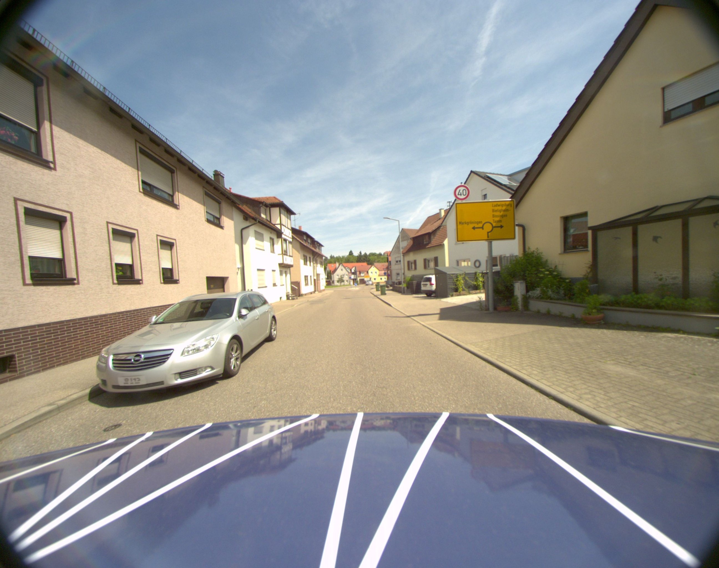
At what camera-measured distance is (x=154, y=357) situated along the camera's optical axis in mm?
3541

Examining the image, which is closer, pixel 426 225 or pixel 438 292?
pixel 438 292

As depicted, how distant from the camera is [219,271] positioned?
12.5 meters

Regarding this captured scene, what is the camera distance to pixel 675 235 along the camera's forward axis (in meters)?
6.12

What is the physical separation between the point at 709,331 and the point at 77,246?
1288cm

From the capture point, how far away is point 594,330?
616cm

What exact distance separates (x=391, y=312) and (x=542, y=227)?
7313mm

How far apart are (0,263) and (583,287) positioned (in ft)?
41.7

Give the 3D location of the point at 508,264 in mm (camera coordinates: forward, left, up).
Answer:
(16508, -9617, 1450)

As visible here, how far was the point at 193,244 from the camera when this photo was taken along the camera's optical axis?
408 inches

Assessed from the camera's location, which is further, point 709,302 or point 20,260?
point 709,302

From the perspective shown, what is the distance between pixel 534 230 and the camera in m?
9.70

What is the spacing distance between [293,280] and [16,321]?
2698 centimetres

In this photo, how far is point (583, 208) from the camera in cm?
821

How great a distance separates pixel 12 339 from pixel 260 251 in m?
15.3

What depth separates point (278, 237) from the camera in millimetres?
23132

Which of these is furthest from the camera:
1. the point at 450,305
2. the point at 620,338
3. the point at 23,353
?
the point at 450,305

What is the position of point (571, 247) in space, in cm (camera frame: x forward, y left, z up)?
(1087, -908, 169)

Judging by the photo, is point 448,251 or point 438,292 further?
point 448,251

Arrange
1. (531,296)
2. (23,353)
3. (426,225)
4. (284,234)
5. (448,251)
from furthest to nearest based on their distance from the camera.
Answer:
(426,225) > (448,251) > (284,234) > (531,296) > (23,353)

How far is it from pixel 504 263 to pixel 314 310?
12.9 meters

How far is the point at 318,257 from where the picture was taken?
43.2 m

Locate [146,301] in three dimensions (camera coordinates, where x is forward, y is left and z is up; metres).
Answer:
(7.60, 6.44, -0.45)
